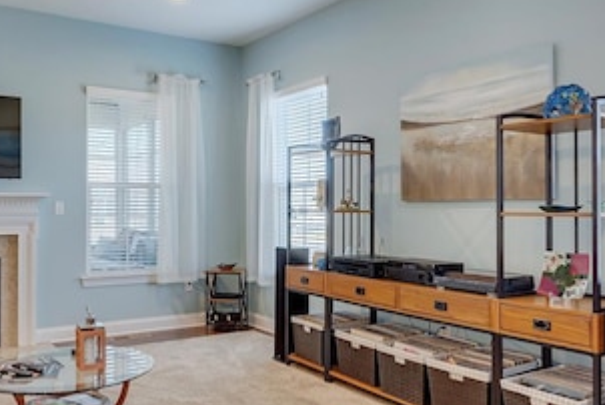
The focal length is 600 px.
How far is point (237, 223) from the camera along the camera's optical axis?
6.39 m

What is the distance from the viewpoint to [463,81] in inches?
154

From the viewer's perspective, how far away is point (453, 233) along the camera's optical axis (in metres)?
3.99

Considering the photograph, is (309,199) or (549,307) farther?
(309,199)

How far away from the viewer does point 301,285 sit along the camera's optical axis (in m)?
4.50

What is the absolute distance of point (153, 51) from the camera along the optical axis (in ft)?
19.1

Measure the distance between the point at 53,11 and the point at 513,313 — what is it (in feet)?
14.6

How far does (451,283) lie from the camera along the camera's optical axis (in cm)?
331

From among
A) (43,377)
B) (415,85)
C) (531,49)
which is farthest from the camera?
(415,85)

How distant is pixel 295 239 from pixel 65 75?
2.55m

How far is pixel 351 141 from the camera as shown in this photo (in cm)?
449

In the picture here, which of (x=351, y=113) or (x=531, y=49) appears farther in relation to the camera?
(x=351, y=113)

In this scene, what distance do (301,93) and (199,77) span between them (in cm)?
125

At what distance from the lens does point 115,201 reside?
5.66 m

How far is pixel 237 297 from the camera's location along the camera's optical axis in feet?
19.2

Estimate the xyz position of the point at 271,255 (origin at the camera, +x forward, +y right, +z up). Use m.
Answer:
(5.78, -0.31, -0.52)

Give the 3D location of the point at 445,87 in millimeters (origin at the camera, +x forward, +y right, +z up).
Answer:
(4026, 917, 742)

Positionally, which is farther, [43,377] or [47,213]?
[47,213]

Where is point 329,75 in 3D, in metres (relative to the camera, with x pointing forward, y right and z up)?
(5.10, 0.21, 1.05)

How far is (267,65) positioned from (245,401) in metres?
3.44

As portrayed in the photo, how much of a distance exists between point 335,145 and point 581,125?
182 cm

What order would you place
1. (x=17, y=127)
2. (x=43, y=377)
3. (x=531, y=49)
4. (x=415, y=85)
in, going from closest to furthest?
(x=43, y=377) → (x=531, y=49) → (x=415, y=85) → (x=17, y=127)

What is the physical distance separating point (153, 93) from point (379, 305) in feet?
10.7
